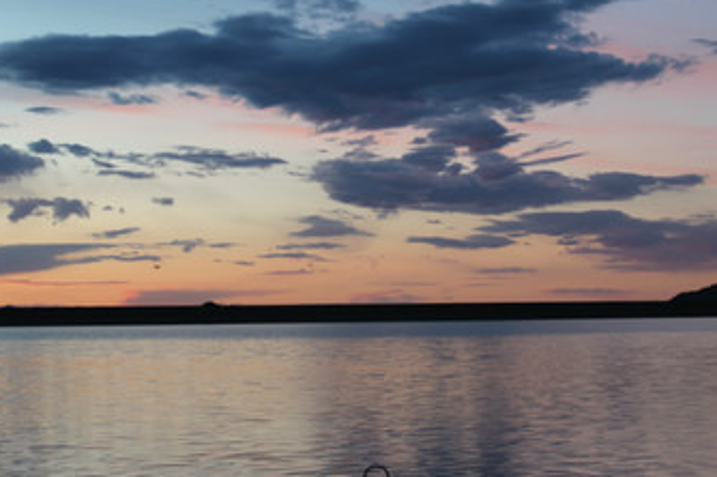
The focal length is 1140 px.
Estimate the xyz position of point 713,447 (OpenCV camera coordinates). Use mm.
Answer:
(11811, 6982, 38658)

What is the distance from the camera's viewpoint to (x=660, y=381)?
7579cm

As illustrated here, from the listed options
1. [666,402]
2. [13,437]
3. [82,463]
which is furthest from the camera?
[666,402]

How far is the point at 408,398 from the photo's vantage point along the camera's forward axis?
204 feet

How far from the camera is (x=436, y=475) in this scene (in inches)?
1305

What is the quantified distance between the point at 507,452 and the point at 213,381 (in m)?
43.6

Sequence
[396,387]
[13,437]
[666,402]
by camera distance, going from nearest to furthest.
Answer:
[13,437]
[666,402]
[396,387]

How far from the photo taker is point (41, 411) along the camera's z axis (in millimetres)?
55462

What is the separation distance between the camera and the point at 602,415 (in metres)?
51.4

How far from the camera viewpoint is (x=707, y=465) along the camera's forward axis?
34.4 m

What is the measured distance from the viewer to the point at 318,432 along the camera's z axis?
145 feet

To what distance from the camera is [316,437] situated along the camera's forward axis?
42742 mm

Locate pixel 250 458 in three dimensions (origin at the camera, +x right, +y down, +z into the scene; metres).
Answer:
(-3.45, 7.00, 36.22)

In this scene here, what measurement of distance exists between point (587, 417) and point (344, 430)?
11.9 meters

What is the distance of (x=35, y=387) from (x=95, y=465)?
1673 inches

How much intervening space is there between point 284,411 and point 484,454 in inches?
696

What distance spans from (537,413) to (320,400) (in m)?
12.7

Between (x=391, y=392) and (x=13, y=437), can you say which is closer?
(x=13, y=437)

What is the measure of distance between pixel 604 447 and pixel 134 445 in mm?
16186

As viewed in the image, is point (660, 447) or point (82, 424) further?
point (82, 424)

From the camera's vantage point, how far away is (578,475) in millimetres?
32556

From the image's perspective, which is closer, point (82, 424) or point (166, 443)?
point (166, 443)

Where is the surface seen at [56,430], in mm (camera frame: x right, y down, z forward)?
(-12176, 7767, 45670)
